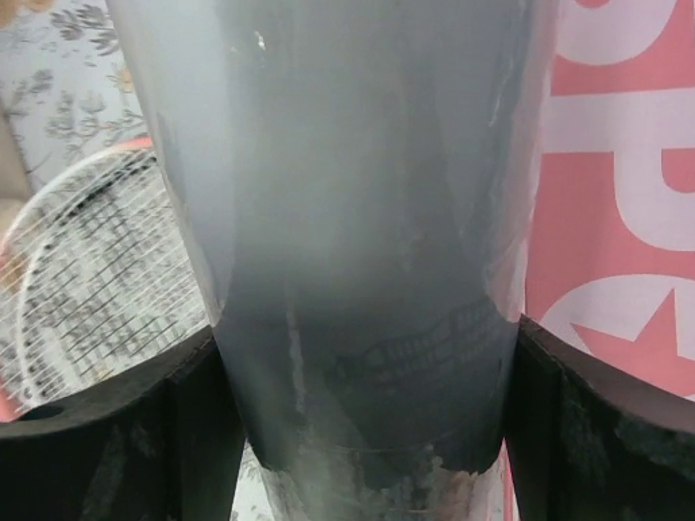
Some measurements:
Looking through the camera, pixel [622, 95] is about 9 inches away.
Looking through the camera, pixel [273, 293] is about 3 inches away.
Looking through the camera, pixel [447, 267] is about 3 inches away.
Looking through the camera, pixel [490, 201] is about 3 inches away.
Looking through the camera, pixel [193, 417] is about 4 inches away.
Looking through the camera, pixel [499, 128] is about 3 inches away.
